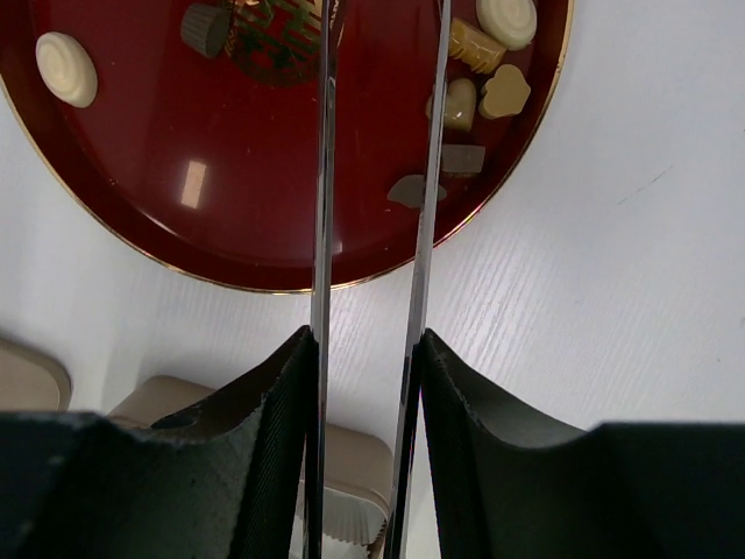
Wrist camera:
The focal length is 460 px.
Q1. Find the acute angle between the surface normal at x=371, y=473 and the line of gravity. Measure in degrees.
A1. 89

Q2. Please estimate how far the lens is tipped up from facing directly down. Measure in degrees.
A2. 14

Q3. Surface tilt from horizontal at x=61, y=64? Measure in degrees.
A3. 15

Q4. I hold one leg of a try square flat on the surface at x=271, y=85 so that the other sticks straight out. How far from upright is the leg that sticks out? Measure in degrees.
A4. 2

